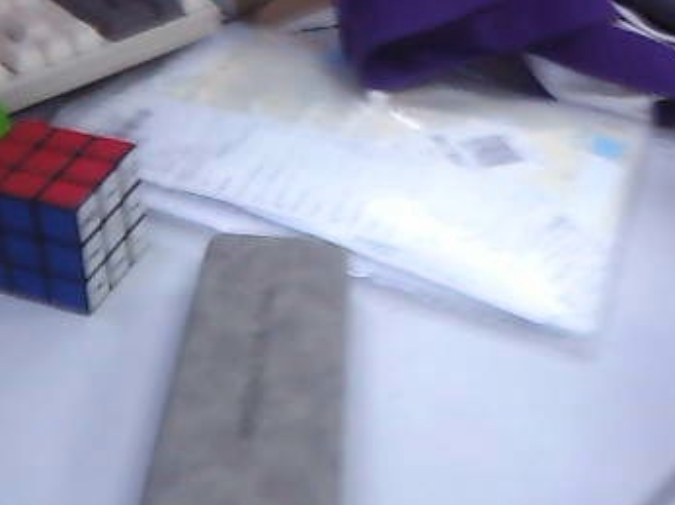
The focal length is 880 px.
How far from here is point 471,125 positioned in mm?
508

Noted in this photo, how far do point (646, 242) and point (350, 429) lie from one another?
193mm

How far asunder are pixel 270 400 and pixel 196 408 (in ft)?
0.086

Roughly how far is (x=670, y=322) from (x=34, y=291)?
280mm

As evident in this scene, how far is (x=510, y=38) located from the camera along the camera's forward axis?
535 mm

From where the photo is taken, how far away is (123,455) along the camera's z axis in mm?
323

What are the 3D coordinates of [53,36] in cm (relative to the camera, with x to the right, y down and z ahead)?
(-15.7, -12.0, 50.4)

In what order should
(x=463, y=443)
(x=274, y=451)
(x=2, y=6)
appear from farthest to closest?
(x=2, y=6)
(x=463, y=443)
(x=274, y=451)

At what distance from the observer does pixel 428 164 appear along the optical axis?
1.555 ft

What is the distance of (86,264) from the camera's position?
369mm

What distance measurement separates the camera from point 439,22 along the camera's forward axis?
1.659 feet

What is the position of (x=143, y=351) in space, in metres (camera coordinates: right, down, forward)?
(-0.080, 0.041, 0.365)

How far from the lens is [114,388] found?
34.9 cm

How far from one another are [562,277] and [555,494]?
0.122 m

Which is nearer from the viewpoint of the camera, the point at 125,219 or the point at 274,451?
the point at 274,451

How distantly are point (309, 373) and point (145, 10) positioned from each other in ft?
1.007

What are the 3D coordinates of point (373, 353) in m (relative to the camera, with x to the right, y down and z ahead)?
(0.015, 0.043, 0.373)

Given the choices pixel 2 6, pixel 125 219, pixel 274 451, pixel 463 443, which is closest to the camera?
pixel 274 451

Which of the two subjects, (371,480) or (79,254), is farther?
(79,254)

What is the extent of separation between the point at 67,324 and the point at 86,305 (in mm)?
11

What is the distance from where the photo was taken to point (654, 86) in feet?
1.773

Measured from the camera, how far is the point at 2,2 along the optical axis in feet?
1.703
